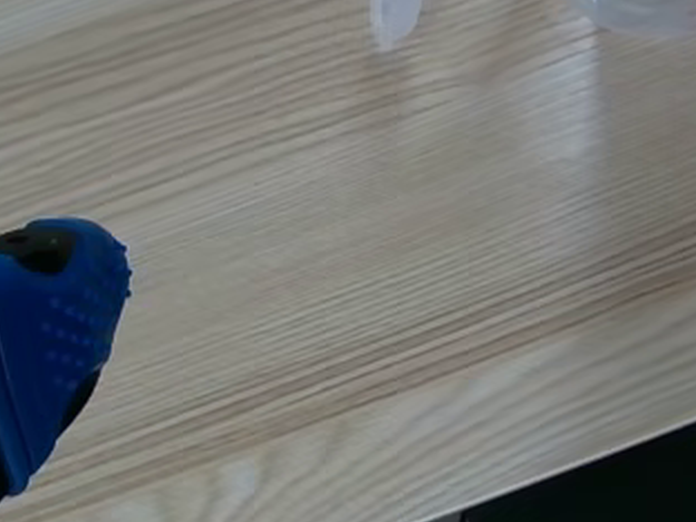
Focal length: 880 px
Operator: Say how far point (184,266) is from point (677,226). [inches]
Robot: about 6.1 inches
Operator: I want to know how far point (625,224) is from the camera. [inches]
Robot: about 10.4 inches
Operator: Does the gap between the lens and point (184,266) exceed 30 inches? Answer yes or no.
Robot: no
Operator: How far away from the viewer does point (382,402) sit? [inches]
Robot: about 10.3 inches
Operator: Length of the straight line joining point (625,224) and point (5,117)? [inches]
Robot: about 8.5 inches
